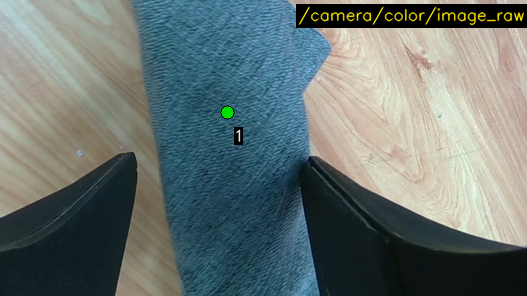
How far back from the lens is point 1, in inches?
5.3
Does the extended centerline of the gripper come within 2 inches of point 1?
Yes.
